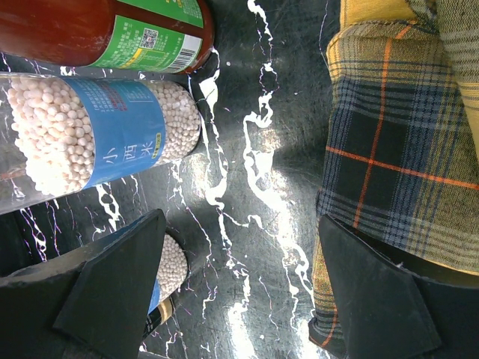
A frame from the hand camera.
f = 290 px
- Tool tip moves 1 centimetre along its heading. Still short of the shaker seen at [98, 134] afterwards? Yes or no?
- Yes
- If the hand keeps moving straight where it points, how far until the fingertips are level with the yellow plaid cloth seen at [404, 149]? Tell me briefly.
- Close to 1.8 centimetres.
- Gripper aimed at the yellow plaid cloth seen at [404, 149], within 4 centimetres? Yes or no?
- No
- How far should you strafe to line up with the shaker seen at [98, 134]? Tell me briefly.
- 6.6 centimetres to the left or so.
